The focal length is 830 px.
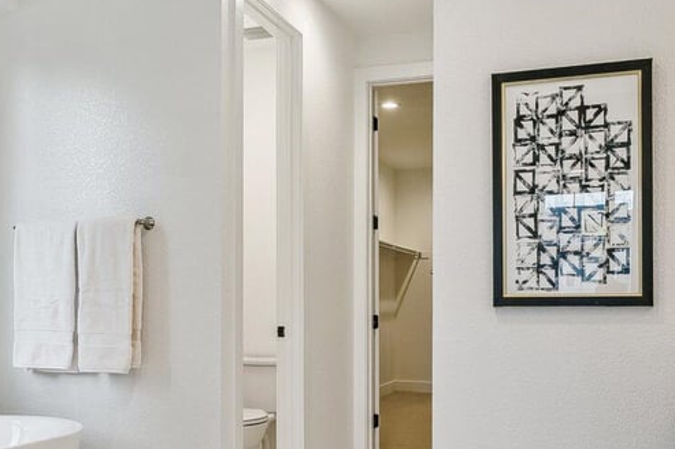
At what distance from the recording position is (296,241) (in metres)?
4.02

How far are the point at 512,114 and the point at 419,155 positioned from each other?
5.66 metres

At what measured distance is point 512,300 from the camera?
2870mm

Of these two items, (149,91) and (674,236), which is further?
(149,91)

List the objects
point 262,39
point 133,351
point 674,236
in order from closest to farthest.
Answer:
point 674,236 < point 133,351 < point 262,39

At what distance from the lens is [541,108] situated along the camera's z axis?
2.90 m

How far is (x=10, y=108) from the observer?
147 inches

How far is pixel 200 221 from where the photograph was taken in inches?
132

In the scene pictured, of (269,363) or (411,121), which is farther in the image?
(411,121)

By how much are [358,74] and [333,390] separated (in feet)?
6.16

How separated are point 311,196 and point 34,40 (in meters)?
1.47

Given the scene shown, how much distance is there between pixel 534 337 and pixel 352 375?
2121 millimetres

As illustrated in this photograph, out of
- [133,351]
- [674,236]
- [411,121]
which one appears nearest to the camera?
[674,236]

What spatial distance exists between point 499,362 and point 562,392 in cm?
23

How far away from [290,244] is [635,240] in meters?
1.73

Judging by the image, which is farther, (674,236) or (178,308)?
(178,308)

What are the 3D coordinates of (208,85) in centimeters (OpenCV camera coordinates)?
(-52, -55, 337)

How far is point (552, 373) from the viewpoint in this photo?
111 inches

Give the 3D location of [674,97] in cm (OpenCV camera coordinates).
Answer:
(109, -40, 280)

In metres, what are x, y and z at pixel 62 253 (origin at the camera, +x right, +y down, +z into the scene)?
(-1.16, 0.13, 3.45)

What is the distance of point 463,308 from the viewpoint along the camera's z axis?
9.68 feet

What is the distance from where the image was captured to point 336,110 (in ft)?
15.3

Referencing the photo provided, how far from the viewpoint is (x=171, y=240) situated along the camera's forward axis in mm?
3383
